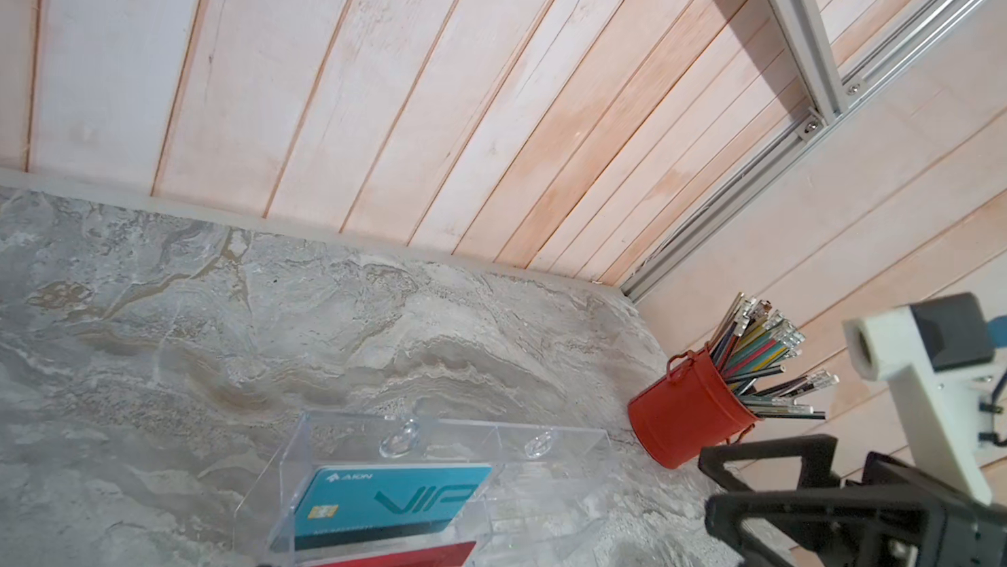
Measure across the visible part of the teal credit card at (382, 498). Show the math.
True size ≈ 8.4 cm
Endpoints: (295, 510), (478, 487)
Apparent size = √((478 − 295)² + (510 − 487)²) = 184 px
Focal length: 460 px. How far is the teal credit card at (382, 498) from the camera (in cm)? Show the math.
Distance = focal length × true size ÷ apparent size = 460 × 8.4 ÷ 184 = 21.0 cm
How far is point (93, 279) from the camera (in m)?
0.256
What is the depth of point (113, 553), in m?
0.197
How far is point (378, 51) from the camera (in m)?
0.338
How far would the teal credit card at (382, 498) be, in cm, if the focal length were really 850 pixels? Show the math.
Distance = focal length × true size ÷ apparent size = 850 × 8.4 ÷ 184 = 38.8 cm
